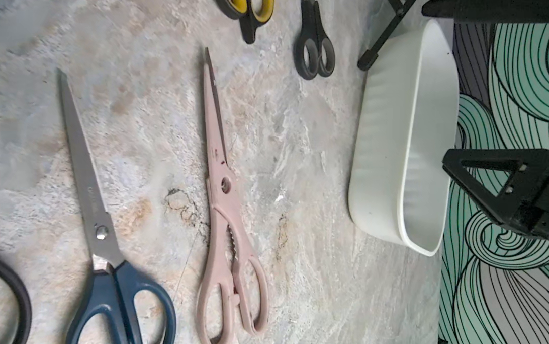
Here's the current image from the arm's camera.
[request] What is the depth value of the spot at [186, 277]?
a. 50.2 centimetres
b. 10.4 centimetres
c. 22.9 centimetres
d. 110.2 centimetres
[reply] c
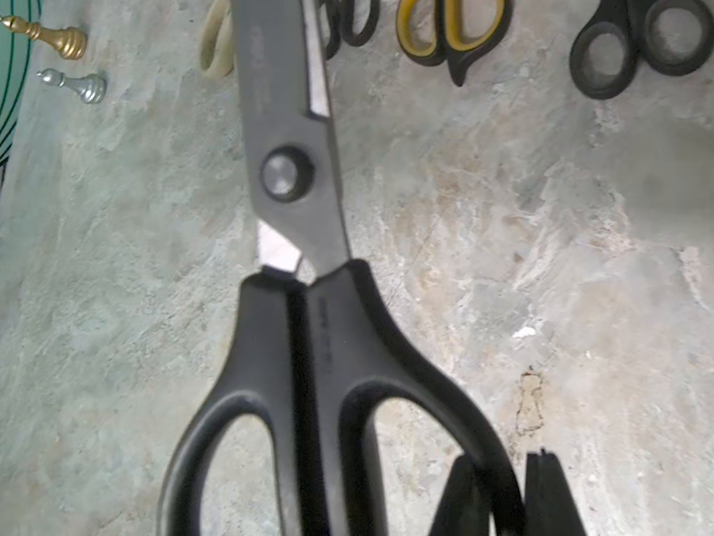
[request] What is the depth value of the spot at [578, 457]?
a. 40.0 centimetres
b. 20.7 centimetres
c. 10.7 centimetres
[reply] b
